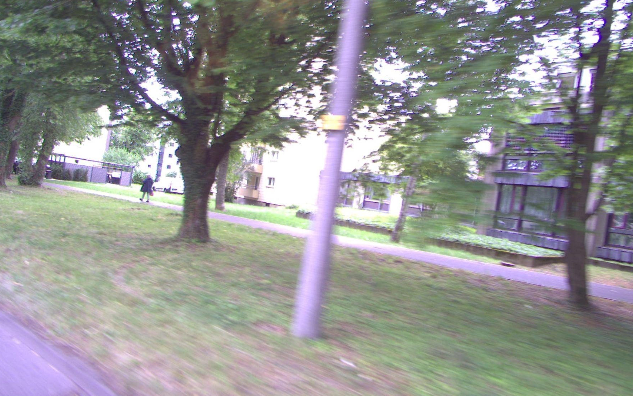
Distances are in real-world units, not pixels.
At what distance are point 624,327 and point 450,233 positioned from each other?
5891 millimetres

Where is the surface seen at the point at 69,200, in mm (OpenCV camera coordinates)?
(-11537, 133, 16721)

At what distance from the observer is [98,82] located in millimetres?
6879

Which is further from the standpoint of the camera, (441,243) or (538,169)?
(538,169)

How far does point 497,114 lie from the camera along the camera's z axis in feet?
9.08

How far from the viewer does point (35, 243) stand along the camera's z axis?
21.1 ft

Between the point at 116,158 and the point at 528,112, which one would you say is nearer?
the point at 528,112

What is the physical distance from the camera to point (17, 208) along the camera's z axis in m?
11.7

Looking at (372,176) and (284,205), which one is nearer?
(372,176)

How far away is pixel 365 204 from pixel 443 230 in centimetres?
3031

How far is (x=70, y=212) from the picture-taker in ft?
42.8

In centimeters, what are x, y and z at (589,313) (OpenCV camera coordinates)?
(556, 228, 704)

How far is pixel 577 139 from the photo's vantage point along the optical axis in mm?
7892

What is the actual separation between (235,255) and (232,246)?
1677mm

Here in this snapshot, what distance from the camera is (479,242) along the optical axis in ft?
50.0

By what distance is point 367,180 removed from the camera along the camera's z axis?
34.6 feet

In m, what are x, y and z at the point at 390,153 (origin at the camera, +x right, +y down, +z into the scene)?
(2.17, -1.25, 10.29)

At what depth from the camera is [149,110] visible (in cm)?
759

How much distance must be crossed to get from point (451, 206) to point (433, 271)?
7080 millimetres

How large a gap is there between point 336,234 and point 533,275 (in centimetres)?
967

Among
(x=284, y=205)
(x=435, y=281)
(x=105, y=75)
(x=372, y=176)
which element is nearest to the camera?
(x=105, y=75)

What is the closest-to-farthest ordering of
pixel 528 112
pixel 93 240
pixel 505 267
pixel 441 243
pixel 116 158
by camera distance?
pixel 528 112, pixel 441 243, pixel 93 240, pixel 505 267, pixel 116 158

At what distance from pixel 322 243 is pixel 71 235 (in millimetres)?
6964
